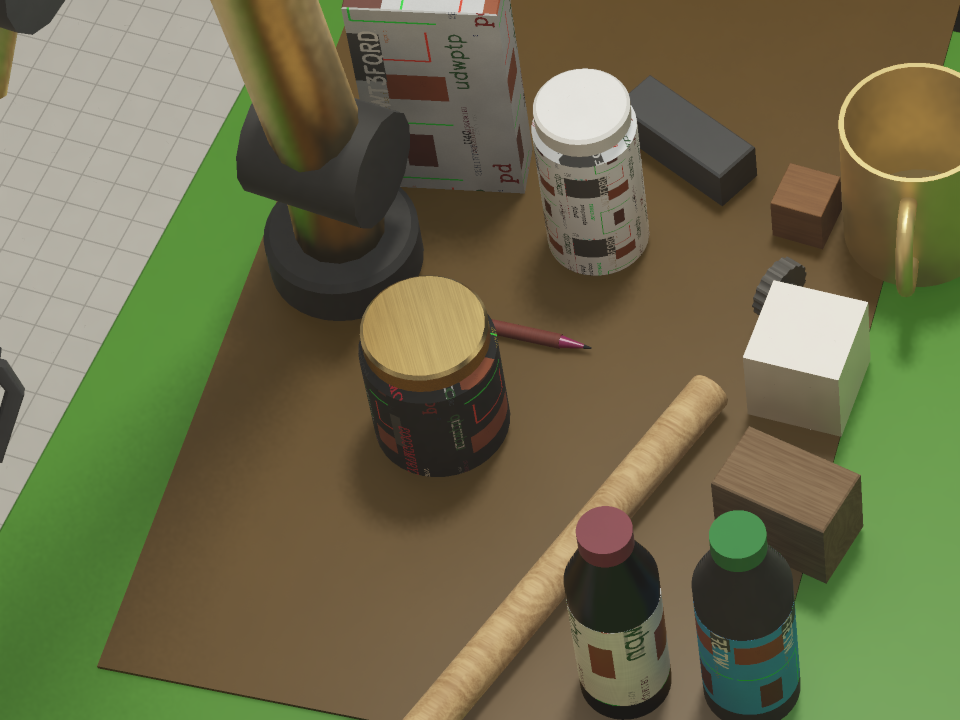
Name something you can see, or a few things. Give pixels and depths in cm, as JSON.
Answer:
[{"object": "cube", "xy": [806, 206], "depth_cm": 234.1}]

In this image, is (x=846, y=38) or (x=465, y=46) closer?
(x=465, y=46)

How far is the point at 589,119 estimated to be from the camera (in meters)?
2.270

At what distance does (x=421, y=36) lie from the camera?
2299 mm

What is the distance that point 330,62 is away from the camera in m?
2.206

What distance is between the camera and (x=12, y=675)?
7.381 feet

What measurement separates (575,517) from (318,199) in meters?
0.236

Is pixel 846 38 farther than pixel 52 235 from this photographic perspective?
No

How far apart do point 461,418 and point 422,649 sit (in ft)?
0.434

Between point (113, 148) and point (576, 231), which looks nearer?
point (576, 231)

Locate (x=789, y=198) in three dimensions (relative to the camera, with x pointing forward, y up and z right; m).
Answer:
(2.345, 0.095, 0.183)

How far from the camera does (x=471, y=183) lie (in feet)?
7.899

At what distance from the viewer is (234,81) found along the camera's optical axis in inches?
140.55

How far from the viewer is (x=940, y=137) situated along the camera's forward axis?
2353mm

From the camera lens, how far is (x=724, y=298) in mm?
2348

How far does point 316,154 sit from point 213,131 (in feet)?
4.242

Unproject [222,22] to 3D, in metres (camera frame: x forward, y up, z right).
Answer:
(2.156, 0.183, -0.140)

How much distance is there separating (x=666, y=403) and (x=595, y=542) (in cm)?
24.8
